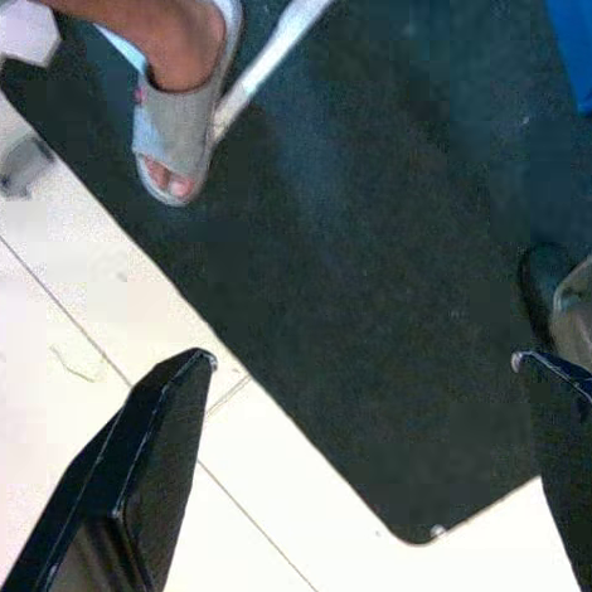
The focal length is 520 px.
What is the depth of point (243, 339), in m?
0.771
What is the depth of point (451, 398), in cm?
71.9
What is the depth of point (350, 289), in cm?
71.5
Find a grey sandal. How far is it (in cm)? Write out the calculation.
Position in the image: (173, 132)
Edges: (138, 88), (216, 105)
Apparent span = √((216 − 138)² + (105 − 88)²) = 80 px
Real span ≈ 9.3 cm
Depth = focal length × real span / apparent span = 520 × 9.3 / 80 = 60.5 cm
